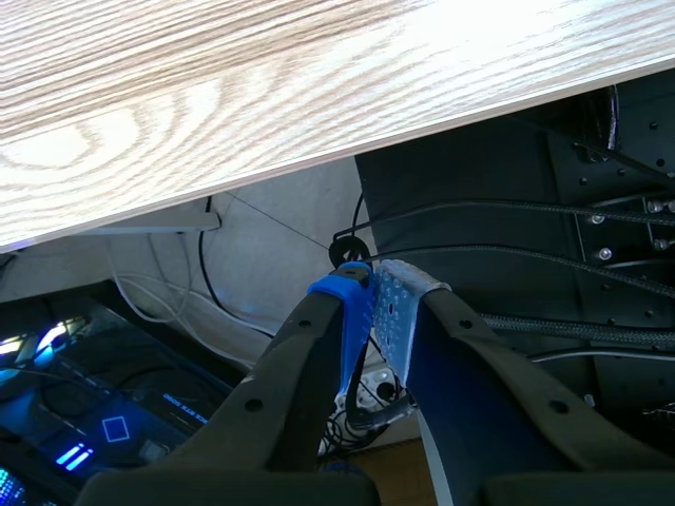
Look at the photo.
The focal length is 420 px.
Looking at this photo, what's the depth of the spot at (153, 377), in m? Digits only. Answer: 0.83
Find the distance between the spot at (12, 250) and the camera. (in m) Digits only. Answer: 0.16
Let me know the depth of the spot at (544, 349). (in m) Digits only. Answer: 0.35
how much deeper in the frame is the spot at (232, 334) than the spot at (118, 408)
(in m) Digits only. Answer: 0.22
Between the spot at (409, 124) and the spot at (97, 141), what's the distance, in m? Digits only. Answer: 0.11
For this image, determine the depth of the spot at (97, 141). (in m) Digits only. Answer: 0.15
What's the distance to the spot at (409, 124) from the camera position, in m? Digits only. Answer: 0.14
